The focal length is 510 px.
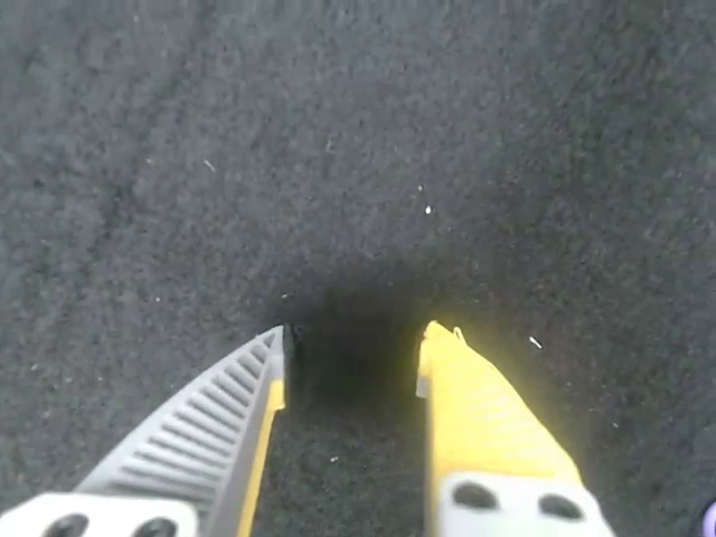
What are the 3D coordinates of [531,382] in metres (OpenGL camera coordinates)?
(0.047, -0.030, -0.127)

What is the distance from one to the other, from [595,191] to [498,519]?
0.076m

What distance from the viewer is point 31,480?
0.129m

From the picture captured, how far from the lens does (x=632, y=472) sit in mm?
137

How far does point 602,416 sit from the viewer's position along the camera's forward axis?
0.132 metres

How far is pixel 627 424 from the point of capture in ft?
0.435

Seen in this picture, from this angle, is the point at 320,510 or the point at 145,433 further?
the point at 320,510

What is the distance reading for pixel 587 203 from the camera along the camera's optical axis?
115 millimetres

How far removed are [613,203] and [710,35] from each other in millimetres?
39

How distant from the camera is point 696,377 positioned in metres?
0.129

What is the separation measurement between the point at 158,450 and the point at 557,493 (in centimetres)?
6.3

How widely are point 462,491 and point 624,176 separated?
0.079 metres

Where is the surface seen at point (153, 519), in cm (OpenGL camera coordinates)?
(-2.6, -3.5, -7.0)

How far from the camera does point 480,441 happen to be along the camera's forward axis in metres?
0.086

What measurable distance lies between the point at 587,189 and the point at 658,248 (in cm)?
2.3

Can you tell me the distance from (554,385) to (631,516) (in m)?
0.050

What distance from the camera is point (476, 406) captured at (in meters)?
0.094

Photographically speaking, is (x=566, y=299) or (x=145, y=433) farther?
(x=566, y=299)

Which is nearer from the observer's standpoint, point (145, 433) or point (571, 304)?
point (145, 433)

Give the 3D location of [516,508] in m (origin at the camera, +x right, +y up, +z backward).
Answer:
(0.024, -0.035, -0.072)

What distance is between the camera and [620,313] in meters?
0.123
